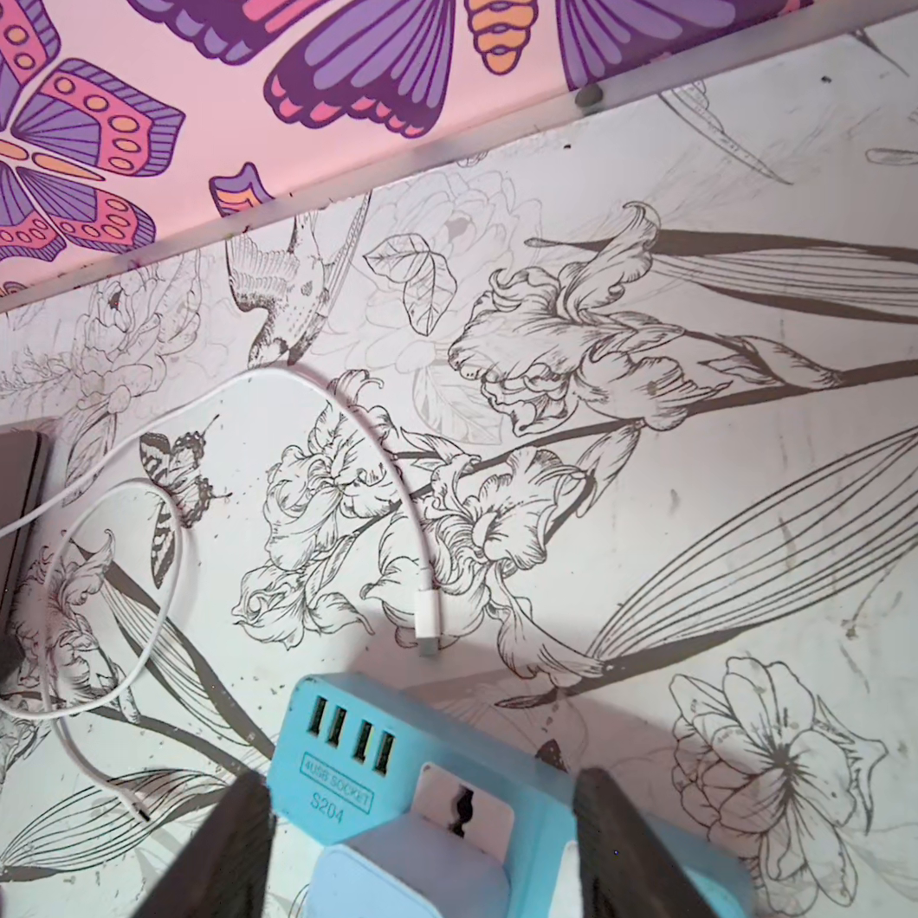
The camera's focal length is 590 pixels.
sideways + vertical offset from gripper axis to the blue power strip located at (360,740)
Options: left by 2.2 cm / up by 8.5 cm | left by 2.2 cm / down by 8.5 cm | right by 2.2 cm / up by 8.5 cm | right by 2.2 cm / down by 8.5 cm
left by 2.2 cm / down by 8.5 cm
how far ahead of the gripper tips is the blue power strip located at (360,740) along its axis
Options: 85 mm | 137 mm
85 mm
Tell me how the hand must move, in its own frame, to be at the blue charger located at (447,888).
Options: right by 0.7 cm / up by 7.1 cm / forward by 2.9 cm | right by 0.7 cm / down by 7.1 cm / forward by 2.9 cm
right by 0.7 cm / down by 7.1 cm / forward by 2.9 cm
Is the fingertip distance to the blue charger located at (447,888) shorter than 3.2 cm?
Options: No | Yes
No
